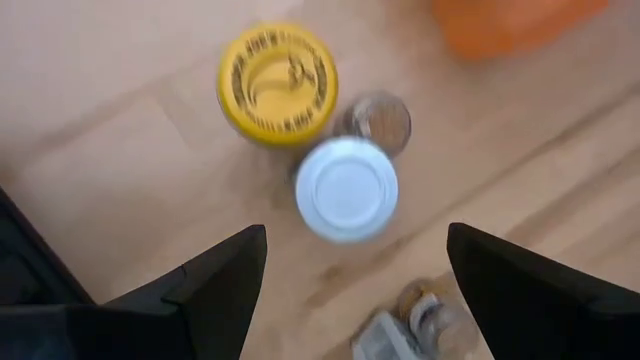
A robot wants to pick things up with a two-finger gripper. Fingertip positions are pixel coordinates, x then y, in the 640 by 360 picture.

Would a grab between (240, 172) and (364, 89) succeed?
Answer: Yes

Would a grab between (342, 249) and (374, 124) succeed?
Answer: Yes

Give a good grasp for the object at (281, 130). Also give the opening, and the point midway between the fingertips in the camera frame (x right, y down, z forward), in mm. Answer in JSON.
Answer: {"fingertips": [[253, 175], [357, 110]], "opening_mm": 60, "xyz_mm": [-8, -20, 160]}

